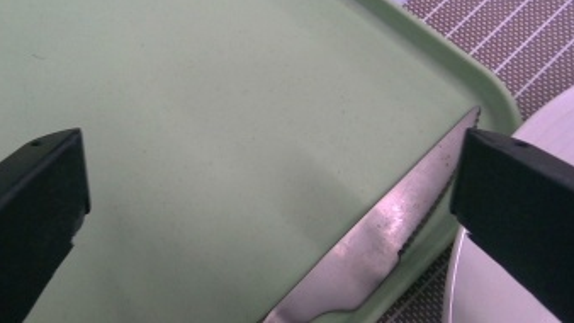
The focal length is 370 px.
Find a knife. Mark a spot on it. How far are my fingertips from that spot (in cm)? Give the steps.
Where the fingertips would meet: pixel (263, 140), depth ≈ 11.2 cm
Knife: pixel (374, 242), depth ≈ 14.6 cm
Forward = object depth - fingertip depth = 14.6 - 11.2 = 3.4 cm
Right of the fingertips ≈ 4.7 cm
Down from the fingertips ≈ 4.2 cm
Straight-line distance = √(forward² + right² + down²) = √(3.4² + 4.7² + 4.2²) = 7.2 cm
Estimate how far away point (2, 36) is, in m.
0.204
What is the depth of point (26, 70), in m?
0.194
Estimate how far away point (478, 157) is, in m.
0.082
